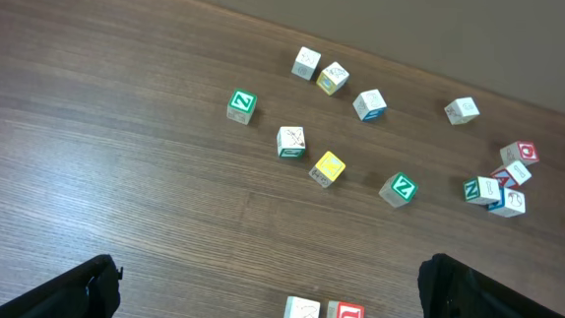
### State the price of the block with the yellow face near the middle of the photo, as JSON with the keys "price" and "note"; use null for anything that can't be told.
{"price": null, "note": "The price can't be told from the photo."}

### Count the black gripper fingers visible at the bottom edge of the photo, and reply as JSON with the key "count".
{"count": 2}

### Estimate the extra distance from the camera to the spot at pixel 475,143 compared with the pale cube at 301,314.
16.8 cm

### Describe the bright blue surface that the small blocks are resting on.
The surface isn't bright blue; it is brown with a wood-grain look.

